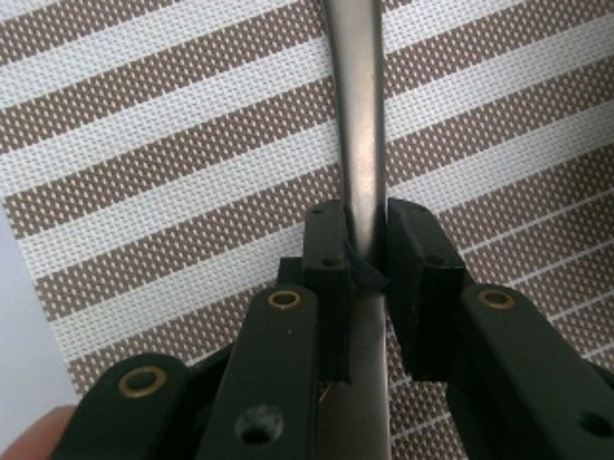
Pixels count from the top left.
Operator: What is the depth value of the utensil located at (357, 115)?
Robot: 0.092 m
Operator: Is the camera more than 0.05 m away from point (480, 29)?
Robot: yes
Operator: Could you estimate how far point (401, 244) is from the camera?
Robot: 0.084 m
Operator: Which is at less depth: point (2, 232) or point (461, 288)?
Robot: point (461, 288)
Operator: Guess how far point (417, 202) is from the lens.
Robot: 0.106 m
Operator: Estimate how far from the lens point (47, 275) is.
Robot: 0.110 m
